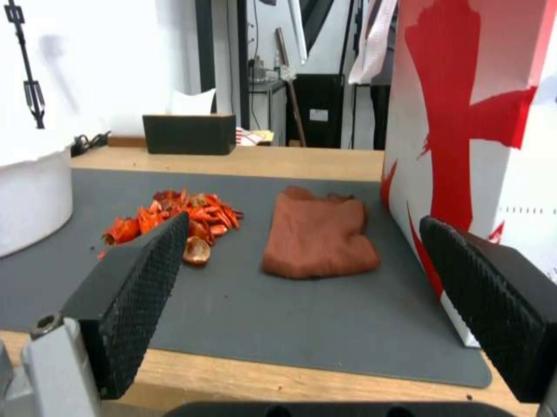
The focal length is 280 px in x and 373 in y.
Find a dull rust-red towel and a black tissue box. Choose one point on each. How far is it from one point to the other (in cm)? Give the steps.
Dull rust-red towel: pixel (318, 239), depth ≈ 34.2 cm
Black tissue box: pixel (194, 135), depth ≈ 75.9 cm
Offset in the image plane ≈ 32.4 cm
Depth offset = 75.9 − 34.2 = 41.7 cm
Distance = √(offset in the image plane² + depth offset²) = √(32.4² + 41.7²) = 52.8 cm
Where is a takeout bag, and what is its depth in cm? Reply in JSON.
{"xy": [470, 152], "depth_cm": 23.2}
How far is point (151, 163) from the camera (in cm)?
70.6
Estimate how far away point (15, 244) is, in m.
0.36
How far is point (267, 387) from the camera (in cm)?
21.3
